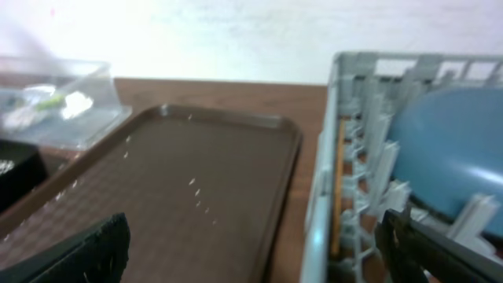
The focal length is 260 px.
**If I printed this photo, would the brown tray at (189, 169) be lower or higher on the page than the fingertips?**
higher

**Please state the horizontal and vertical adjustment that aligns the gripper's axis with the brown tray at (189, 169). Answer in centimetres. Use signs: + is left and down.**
8.5, 11.5

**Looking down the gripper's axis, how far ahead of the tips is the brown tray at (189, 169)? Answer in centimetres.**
23.7

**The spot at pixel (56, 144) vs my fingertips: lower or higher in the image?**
higher

